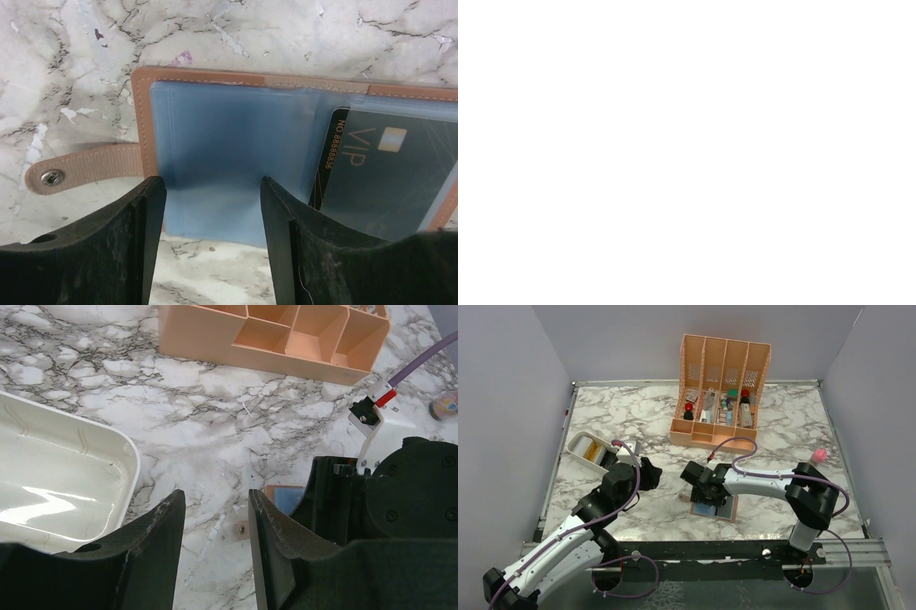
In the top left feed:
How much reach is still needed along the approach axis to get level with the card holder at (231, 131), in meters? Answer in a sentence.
Along where the gripper points, the separation between its tips and the card holder at (231, 131) is 0.011 m.
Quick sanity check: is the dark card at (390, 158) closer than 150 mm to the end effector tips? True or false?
true
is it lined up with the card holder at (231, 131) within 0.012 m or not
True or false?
false
